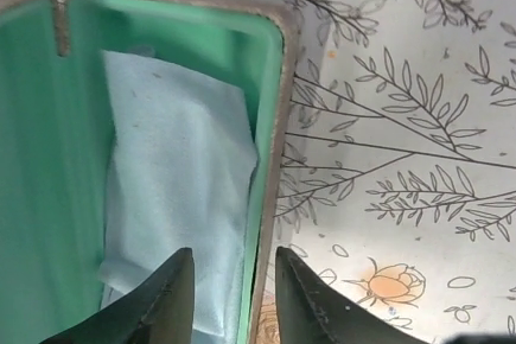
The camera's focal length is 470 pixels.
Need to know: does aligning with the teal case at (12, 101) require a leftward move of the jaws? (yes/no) Yes.
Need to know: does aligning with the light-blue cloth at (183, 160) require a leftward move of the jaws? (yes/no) Yes.
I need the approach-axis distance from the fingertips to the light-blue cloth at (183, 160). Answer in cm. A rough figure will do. Looks like 2 centimeters.
